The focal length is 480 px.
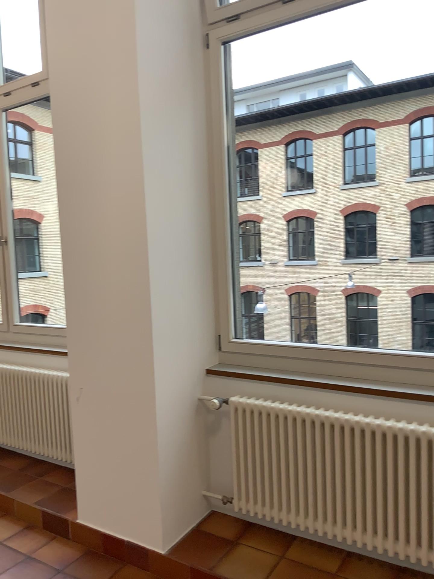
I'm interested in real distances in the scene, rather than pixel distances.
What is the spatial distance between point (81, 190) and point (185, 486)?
5.34 ft

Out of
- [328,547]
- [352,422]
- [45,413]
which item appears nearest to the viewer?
[352,422]

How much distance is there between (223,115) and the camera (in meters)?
2.61

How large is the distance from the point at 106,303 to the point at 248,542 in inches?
55.0

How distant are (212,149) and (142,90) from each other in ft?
1.70

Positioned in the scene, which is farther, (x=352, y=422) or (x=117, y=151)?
(x=117, y=151)

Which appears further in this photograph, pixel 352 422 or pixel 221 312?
pixel 221 312

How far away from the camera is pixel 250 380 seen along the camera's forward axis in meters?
2.59

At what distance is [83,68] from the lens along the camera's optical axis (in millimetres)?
2396

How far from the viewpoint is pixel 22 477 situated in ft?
10.5

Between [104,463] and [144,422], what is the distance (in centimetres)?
44

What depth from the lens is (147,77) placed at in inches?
87.5

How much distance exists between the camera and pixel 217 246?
2.62m

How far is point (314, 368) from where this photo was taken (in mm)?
2426

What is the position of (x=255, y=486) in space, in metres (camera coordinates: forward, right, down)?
(2.47, 0.20, 1.05)

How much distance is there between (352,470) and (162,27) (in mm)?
2252

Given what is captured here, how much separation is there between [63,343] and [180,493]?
159 cm

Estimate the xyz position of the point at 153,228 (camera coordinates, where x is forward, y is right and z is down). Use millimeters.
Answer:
(2273, -295, -259)

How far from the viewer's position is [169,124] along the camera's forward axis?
2357mm

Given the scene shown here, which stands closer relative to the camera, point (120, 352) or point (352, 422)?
point (352, 422)

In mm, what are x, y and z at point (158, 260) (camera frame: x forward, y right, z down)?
(2299, -277, -110)

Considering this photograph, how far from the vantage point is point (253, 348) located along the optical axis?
266cm

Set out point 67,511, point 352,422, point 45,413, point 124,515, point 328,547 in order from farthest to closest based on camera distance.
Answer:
point 45,413, point 67,511, point 124,515, point 328,547, point 352,422
